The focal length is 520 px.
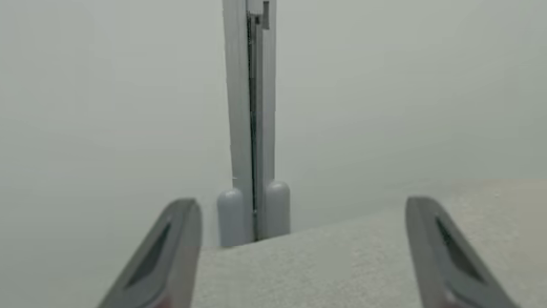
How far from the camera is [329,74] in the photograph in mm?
721

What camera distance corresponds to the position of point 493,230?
1.441 ft

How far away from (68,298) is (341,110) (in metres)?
0.47

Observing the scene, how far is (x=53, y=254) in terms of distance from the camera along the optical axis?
70.0cm

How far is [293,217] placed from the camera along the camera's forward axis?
32.16 inches

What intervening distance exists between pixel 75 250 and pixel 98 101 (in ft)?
0.70

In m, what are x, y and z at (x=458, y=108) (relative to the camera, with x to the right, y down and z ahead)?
(0.302, -0.073, 0.829)

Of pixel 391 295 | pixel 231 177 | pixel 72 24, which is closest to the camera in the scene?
pixel 391 295

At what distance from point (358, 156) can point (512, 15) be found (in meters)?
0.33

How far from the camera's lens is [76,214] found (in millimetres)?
685

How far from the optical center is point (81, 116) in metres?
0.63

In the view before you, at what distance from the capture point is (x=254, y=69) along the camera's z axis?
69.3cm

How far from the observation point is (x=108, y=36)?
1.963 ft

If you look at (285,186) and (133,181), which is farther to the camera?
(285,186)

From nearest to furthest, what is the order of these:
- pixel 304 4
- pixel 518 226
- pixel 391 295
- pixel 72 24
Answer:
pixel 391 295 → pixel 518 226 → pixel 72 24 → pixel 304 4

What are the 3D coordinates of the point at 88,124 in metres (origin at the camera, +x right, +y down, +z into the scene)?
(-0.220, -0.035, 0.637)

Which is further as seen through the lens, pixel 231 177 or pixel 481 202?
pixel 231 177

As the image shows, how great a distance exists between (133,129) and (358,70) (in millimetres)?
316

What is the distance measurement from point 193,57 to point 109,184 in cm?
19.6

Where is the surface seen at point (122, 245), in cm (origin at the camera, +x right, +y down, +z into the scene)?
(-20.5, 12.5, 72.9)

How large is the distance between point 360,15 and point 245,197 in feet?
1.00

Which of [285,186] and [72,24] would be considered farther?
[285,186]

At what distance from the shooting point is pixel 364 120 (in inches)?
30.63
